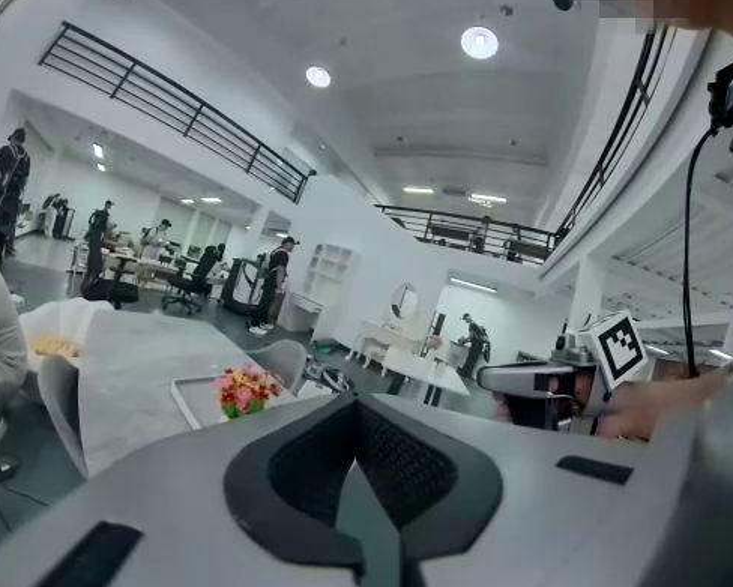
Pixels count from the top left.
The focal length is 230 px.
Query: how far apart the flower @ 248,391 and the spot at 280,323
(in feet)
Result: 12.9
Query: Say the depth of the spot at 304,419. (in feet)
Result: 0.3
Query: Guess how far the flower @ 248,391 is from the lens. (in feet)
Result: 1.4
